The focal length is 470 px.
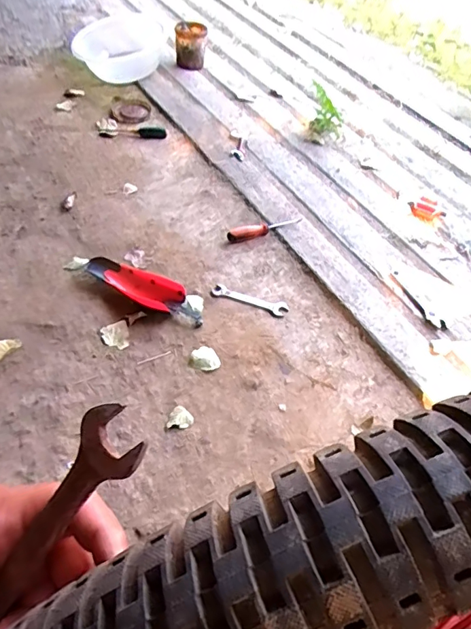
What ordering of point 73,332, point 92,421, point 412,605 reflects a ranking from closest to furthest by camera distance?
point 412,605 < point 92,421 < point 73,332

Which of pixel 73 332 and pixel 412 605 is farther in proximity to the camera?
pixel 73 332

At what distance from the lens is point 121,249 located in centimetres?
115.4

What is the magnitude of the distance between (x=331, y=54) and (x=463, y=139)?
0.646m

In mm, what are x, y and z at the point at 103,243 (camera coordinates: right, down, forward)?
(-324, -174, 1174)

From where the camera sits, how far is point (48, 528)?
0.212 meters

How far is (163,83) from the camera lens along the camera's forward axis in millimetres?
1557

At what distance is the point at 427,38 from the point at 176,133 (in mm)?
1559

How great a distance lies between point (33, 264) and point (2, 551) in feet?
3.295

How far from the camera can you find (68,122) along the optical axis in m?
1.455

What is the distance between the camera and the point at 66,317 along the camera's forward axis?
100.7 cm

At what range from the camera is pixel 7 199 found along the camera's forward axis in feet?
4.195

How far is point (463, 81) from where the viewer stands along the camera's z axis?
6.525ft

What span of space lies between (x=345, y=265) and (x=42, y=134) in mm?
993

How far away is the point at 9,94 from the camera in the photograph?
1.512 meters

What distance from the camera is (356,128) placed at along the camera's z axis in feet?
5.055

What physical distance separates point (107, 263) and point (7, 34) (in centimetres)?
126.2

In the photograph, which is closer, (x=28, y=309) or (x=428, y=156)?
(x=28, y=309)

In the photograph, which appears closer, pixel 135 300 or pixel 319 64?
pixel 135 300

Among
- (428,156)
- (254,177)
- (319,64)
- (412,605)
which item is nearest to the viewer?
(412,605)

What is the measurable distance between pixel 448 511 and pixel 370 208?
1.265 m

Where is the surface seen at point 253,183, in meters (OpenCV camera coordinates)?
(0.050, -0.355, 1.305)

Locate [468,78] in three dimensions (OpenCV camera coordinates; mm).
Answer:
(980, -990, 2014)
